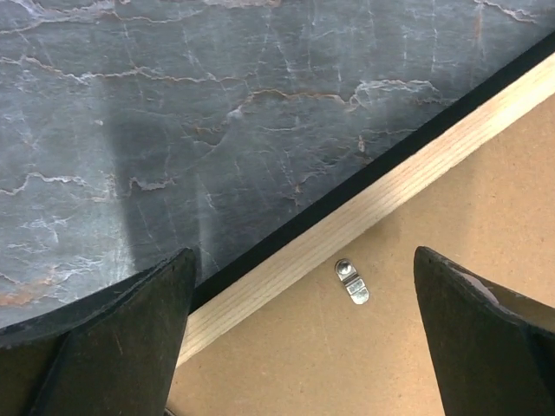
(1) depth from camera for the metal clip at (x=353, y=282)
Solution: around 16.3cm
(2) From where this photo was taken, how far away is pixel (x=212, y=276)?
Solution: around 16.2cm
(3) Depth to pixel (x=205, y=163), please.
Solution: around 15.0cm
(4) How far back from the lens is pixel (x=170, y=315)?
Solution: around 12.1cm
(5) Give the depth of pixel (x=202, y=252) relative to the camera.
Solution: around 15.9cm
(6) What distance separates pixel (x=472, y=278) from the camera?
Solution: around 10.3cm
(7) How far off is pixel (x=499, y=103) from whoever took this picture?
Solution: around 13.8cm
